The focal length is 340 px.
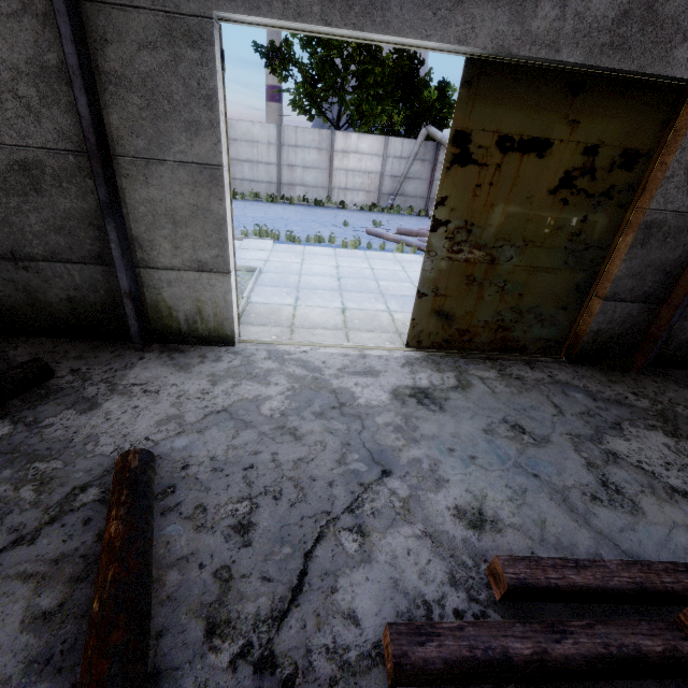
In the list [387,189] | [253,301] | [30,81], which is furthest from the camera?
[387,189]

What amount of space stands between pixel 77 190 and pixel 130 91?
1332 millimetres

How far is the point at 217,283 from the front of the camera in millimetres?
4824

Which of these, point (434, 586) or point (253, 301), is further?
point (253, 301)

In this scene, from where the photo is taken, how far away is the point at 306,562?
2689mm

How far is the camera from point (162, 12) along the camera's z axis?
3422 mm

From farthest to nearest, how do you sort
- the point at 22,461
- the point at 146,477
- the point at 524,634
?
1. the point at 22,461
2. the point at 146,477
3. the point at 524,634

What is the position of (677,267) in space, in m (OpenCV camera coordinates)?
(4.97, -1.14, 5.12)

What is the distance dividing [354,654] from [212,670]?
88 cm

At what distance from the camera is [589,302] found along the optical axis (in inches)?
217

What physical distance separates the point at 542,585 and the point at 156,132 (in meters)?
5.65

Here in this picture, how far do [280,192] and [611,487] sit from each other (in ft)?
65.8

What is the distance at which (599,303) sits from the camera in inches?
212

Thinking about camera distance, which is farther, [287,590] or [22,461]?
[22,461]

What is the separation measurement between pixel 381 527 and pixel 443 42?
4916 millimetres

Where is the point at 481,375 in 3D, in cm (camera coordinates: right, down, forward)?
(211, 49, 530)

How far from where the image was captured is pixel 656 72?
12.8ft

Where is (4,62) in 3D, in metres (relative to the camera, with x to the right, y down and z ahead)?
(-3.49, -2.89, 3.54)

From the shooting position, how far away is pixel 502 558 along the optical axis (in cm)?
261

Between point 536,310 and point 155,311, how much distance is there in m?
5.89

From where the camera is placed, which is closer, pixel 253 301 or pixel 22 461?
pixel 22 461

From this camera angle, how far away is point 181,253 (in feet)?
15.1

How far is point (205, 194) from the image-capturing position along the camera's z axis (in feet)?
14.0
